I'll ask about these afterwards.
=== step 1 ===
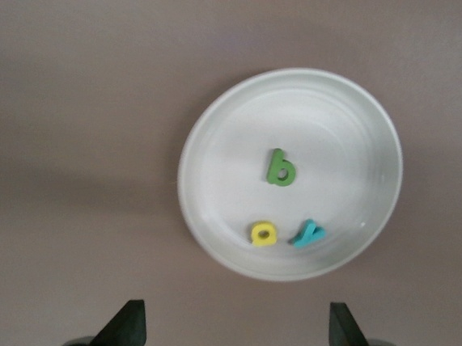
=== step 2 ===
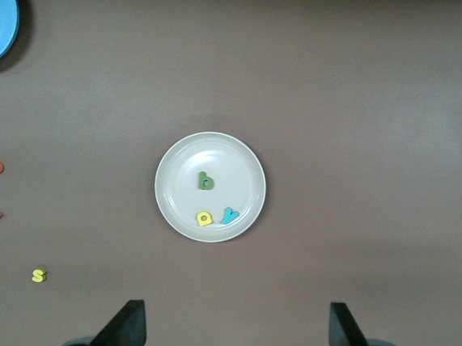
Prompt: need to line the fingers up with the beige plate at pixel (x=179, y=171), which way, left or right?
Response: Pretty sure it's left.

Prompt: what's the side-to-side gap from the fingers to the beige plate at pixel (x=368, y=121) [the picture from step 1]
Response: 10.5 centimetres to the right.

